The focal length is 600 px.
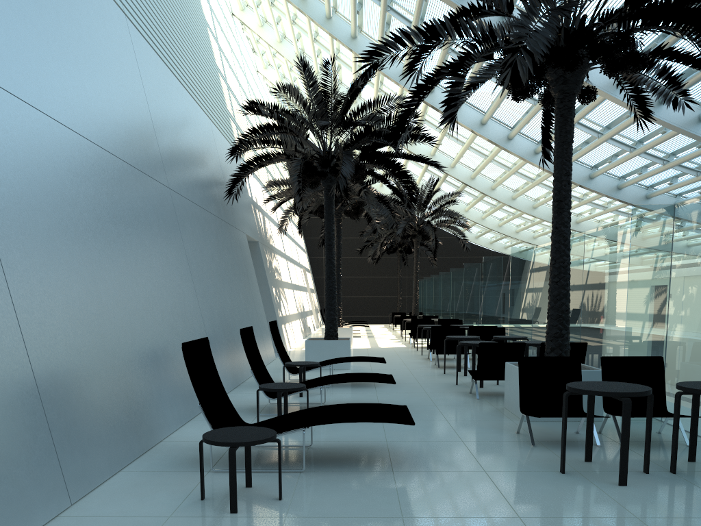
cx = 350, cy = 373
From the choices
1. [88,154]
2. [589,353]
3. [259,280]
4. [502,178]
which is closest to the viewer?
[88,154]

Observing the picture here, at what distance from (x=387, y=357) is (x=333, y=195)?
184 inches

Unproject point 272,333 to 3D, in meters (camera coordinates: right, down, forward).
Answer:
(-1.36, -0.70, 10.33)

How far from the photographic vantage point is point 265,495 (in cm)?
467

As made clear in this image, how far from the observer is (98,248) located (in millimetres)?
5968

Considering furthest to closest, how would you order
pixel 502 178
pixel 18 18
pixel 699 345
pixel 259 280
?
1. pixel 502 178
2. pixel 259 280
3. pixel 699 345
4. pixel 18 18

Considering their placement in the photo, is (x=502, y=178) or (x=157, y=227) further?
(x=502, y=178)

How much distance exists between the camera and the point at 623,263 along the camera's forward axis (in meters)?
8.54

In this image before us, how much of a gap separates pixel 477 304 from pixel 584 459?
13390 millimetres

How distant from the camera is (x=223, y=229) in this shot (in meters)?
12.5

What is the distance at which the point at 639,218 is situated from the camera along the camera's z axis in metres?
7.18

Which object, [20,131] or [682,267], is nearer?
[20,131]

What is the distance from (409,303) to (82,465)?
3418 centimetres

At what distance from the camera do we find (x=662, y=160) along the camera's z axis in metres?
15.9

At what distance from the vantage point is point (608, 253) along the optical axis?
356 inches

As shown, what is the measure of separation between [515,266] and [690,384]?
7.97 metres

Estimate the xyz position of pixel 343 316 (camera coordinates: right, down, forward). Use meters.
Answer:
(-0.42, -3.67, 38.17)

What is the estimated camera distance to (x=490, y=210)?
2894cm

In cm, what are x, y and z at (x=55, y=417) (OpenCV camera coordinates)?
(-222, 33, 449)

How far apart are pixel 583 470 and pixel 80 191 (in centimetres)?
543

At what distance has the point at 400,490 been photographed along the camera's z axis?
4800mm

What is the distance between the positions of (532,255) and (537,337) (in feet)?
5.92
